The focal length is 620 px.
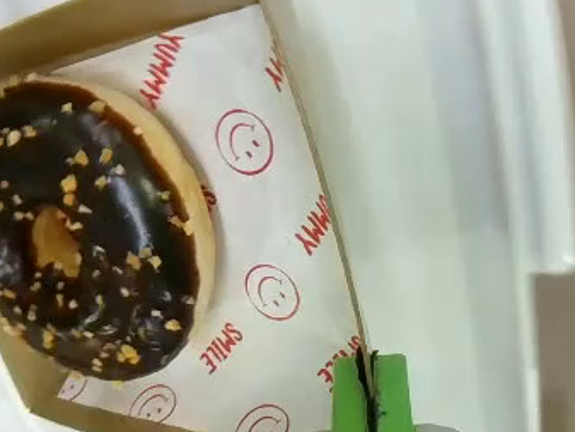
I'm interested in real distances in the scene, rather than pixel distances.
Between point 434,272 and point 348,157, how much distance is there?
0.049 metres

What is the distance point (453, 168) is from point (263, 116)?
6.3cm

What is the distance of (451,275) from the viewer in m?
0.202

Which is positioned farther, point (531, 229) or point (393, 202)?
point (393, 202)

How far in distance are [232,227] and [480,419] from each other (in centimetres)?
12.9

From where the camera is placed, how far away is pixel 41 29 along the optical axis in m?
0.160

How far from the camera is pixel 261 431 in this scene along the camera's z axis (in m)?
0.190

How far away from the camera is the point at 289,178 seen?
16.5 centimetres

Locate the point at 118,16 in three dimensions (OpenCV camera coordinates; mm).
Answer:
(-46, -54, 157)

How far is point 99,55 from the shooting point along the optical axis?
0.556 ft

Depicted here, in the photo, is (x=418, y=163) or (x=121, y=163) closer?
(x=121, y=163)

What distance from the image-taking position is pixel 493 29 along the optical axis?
5.94 inches

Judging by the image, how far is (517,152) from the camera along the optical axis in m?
0.161

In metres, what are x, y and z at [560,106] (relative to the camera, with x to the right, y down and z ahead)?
(0.072, -0.029, 0.151)

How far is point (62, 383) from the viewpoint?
21.7 centimetres

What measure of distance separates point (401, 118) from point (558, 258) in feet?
0.206

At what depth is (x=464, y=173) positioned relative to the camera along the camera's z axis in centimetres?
18.5

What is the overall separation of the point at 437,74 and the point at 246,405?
118 mm

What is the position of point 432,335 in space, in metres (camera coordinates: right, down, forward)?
(0.051, 0.043, 0.214)

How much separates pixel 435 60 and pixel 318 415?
0.366 feet

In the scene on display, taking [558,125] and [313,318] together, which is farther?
[313,318]

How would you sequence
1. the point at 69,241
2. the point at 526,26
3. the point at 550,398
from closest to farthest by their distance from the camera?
the point at 526,26
the point at 69,241
the point at 550,398

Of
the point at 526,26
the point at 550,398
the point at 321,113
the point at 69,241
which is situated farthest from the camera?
the point at 550,398
